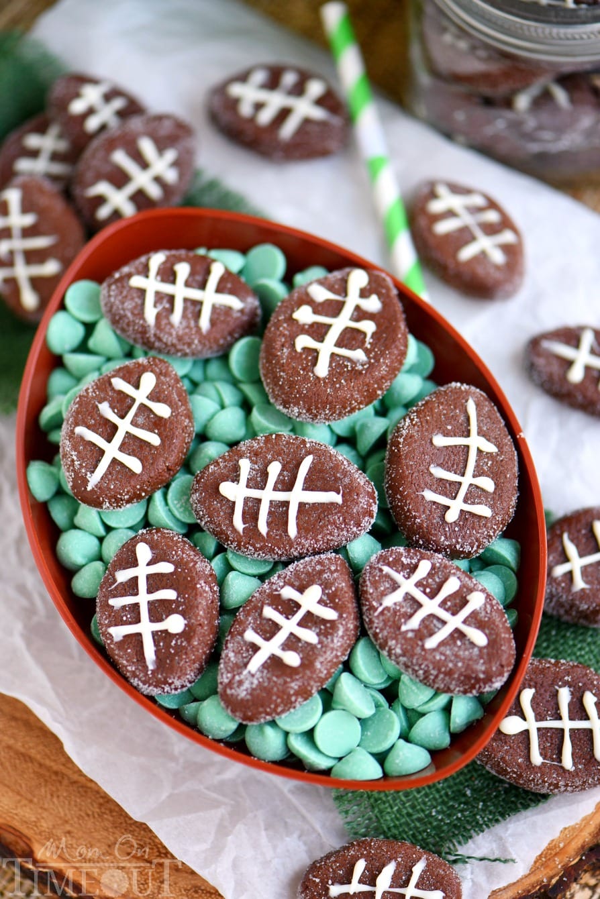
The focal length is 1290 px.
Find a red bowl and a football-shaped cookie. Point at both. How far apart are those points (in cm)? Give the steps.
Red bowl: at (444, 370), depth ~ 33.9 cm
Football-shaped cookie: at (282, 497), depth ~ 30.3 cm
Difference across the image ~ 5.3 cm
Depth difference = 33.9 - 30.3 = 3.6 cm
Total distance = sqrt(difference across the image**2 + depth difference**2) = sqrt(5.3**2 + 3.6**2) = 6.4 cm
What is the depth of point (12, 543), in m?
0.367
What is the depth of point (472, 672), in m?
0.294
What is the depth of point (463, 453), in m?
0.310
